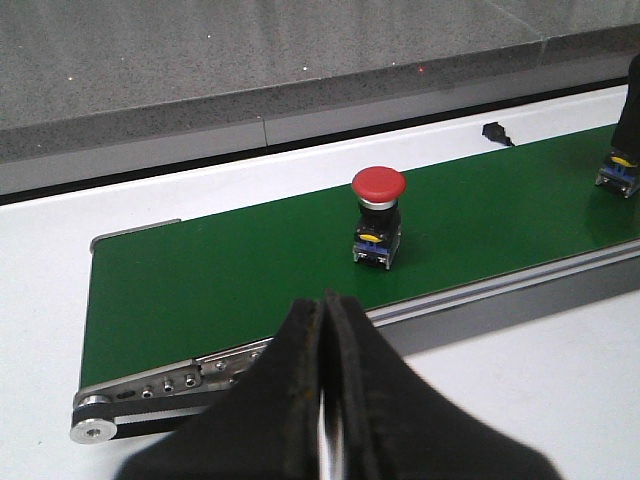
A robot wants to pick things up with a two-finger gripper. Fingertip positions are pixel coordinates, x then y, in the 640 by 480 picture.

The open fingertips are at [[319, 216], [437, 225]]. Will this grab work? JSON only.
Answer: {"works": true}

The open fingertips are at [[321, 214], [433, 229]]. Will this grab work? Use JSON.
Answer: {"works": true}

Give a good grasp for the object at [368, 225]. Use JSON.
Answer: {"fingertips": [[339, 238], [410, 187]]}

